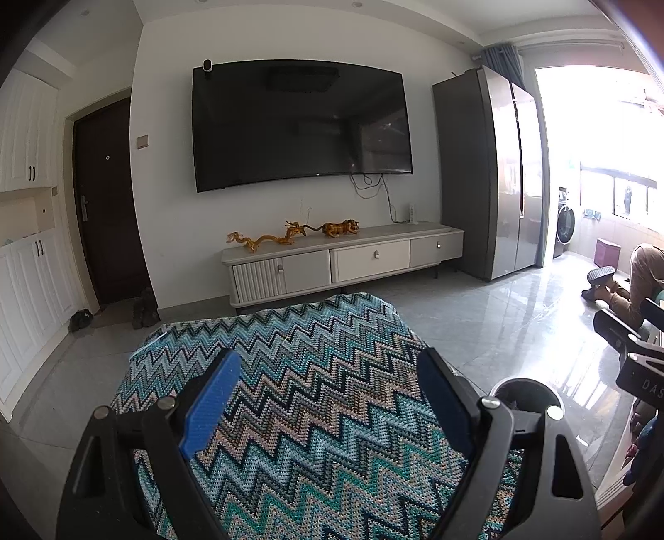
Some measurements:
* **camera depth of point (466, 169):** 1.70 m
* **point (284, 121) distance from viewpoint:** 1.39 m
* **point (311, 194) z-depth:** 1.66 m
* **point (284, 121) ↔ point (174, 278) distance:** 1.27 m
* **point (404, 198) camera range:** 1.94 m
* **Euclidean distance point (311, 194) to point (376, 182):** 0.53 m
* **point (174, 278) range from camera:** 1.52 m
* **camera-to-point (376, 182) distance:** 1.81 m
